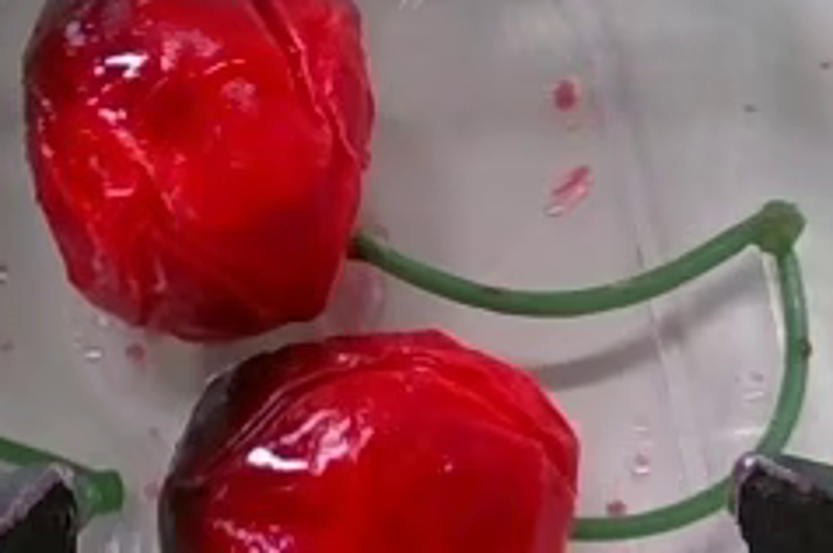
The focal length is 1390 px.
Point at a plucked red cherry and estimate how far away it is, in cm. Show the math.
Position in the image: (197, 92)
Edge pixels: (29, 136), (369, 136)
Size in pixels = 369 - 29 = 340 px
True size ~ 2.7 cm
Depth = focal length * true size / size in pixels = 1390 * 2.7 / 340 = 11.0 cm
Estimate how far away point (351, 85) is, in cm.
11.0
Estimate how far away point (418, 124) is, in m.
0.13
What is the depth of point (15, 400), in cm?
12.6
